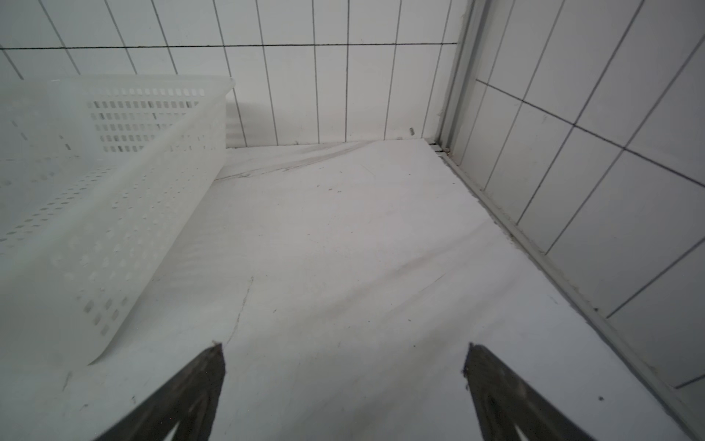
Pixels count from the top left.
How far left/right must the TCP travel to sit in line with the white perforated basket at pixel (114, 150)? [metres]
I need to move sideways to line up with the white perforated basket at pixel (114, 150), and the move is 0.332 metres left.
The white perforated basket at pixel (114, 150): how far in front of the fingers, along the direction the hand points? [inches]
The fingertips would draw even with the white perforated basket at pixel (114, 150) after a forward move of 11.6 inches.
